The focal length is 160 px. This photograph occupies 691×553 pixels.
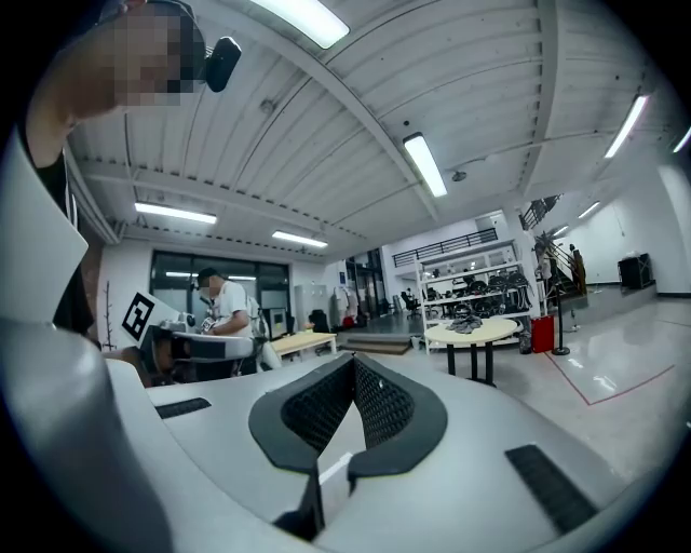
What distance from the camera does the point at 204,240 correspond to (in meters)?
2.974

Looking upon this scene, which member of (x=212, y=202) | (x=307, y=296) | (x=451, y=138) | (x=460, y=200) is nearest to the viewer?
(x=451, y=138)

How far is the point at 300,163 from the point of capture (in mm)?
1708

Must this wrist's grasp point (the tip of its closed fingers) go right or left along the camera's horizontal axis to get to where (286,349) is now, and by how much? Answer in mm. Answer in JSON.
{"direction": "left", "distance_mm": 768}

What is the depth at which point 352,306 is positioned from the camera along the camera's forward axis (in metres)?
5.882

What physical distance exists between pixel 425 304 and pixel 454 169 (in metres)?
2.342

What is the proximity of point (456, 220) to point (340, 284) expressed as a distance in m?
4.194

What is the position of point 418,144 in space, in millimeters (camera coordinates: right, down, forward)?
(628, -1215, 1212)

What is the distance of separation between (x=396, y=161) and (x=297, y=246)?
11.388ft

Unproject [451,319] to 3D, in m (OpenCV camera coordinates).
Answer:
(1.886, 0.830, 2.704)

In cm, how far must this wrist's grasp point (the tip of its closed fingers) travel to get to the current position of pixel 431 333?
185.9

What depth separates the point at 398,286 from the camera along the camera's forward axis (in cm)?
743.1

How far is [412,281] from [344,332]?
423.5cm

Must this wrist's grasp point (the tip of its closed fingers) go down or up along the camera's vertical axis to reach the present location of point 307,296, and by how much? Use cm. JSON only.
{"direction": "down", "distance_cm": 53.7}

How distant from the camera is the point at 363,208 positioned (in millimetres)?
2889

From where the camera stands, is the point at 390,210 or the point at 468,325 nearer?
the point at 468,325

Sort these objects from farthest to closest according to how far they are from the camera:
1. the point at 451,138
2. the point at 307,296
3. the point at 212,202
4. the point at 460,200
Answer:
the point at 307,296 → the point at 460,200 → the point at 212,202 → the point at 451,138

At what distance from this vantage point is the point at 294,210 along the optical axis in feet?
8.699

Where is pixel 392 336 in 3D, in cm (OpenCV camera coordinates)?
(101.3, 150.0, 375.1)

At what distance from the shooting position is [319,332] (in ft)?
13.223

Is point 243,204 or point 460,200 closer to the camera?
point 243,204

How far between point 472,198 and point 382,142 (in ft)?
8.039

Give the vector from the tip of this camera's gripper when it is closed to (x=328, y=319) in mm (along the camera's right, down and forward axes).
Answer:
(-685, 1349, 4898)

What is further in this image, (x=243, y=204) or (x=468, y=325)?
(x=243, y=204)

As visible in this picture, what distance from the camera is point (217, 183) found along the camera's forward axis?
166.3 cm

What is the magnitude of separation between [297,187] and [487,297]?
3561mm

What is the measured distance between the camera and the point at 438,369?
204.6 cm
